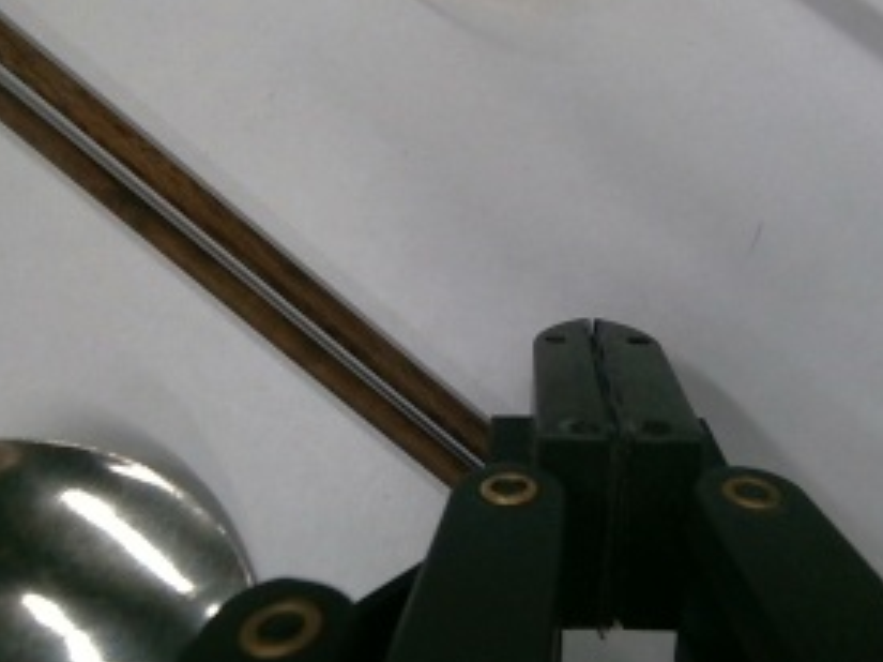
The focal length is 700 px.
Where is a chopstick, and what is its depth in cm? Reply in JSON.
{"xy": [17, 81], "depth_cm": 13.4}
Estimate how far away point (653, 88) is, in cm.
13.0
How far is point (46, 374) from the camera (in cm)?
11.6
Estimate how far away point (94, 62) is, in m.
0.135
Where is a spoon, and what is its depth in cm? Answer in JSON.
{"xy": [46, 563], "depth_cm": 10.6}
